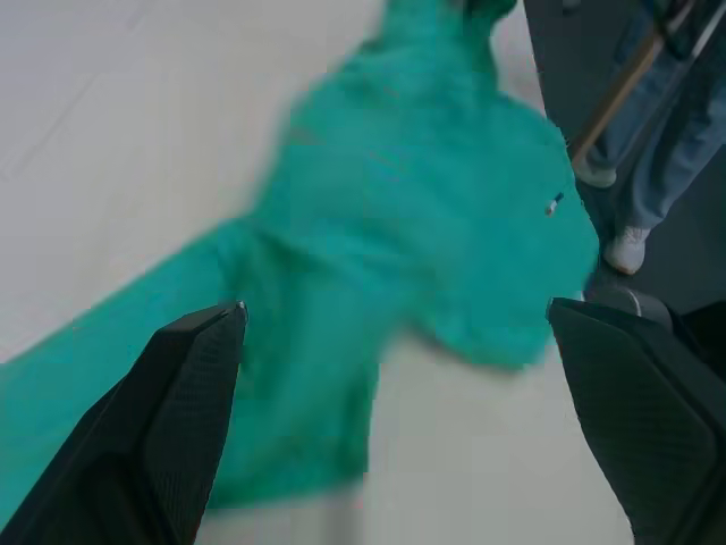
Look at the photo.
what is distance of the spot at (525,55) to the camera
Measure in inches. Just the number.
16.5
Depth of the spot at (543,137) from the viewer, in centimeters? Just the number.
35.1
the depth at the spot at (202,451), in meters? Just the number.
0.075
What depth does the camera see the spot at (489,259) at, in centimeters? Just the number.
27.5
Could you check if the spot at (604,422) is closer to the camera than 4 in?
Yes.
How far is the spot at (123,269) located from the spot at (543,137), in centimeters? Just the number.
31.4
